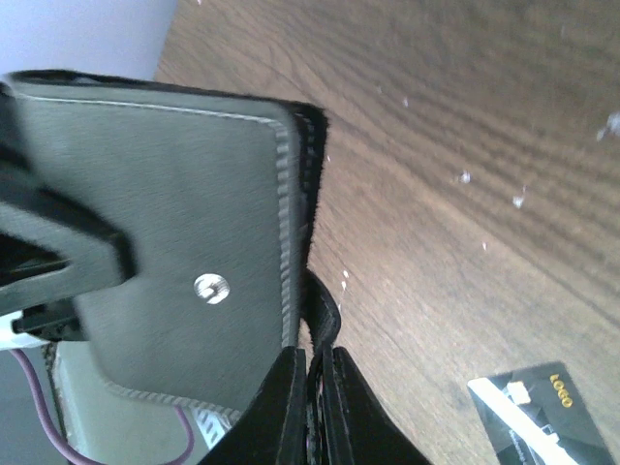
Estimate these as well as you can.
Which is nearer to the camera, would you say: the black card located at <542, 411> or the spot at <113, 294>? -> The spot at <113, 294>.
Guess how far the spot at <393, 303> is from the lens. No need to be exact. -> 0.26m.
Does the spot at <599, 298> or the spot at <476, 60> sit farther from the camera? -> The spot at <476, 60>.
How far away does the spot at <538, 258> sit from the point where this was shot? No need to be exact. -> 0.20m.
